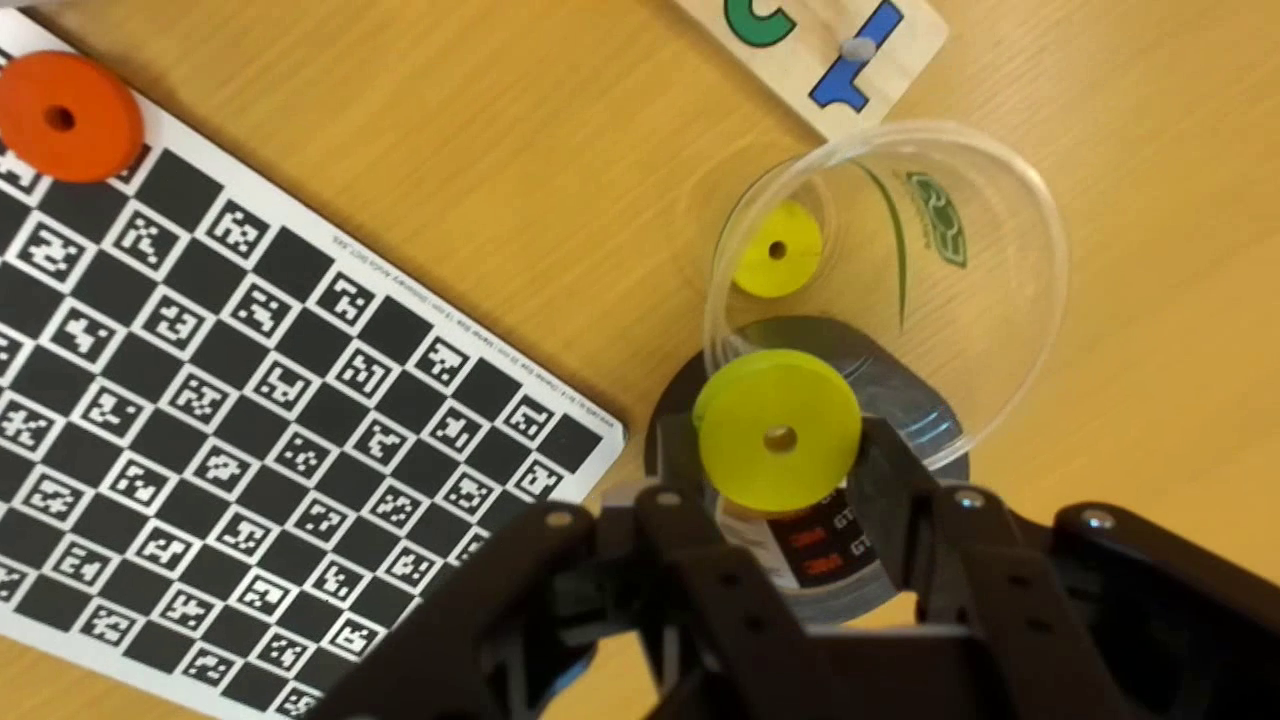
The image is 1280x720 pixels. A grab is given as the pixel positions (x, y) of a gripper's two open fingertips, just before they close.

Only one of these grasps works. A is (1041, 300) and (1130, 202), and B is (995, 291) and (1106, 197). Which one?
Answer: B

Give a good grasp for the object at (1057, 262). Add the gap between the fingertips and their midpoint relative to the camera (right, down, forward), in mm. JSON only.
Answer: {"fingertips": [[997, 210], [1048, 156]], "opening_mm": 27, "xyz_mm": [149, -71, 288]}

